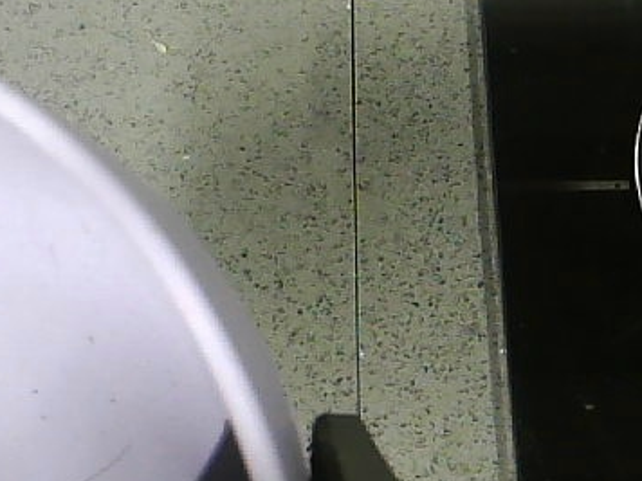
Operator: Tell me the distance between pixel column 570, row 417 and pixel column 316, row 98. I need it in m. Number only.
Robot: 0.182
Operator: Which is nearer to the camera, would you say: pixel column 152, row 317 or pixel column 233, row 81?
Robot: pixel column 152, row 317
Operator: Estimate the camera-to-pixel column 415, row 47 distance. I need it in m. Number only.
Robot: 0.431
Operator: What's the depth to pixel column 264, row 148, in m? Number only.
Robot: 0.411
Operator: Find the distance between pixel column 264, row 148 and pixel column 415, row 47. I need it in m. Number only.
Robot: 0.089
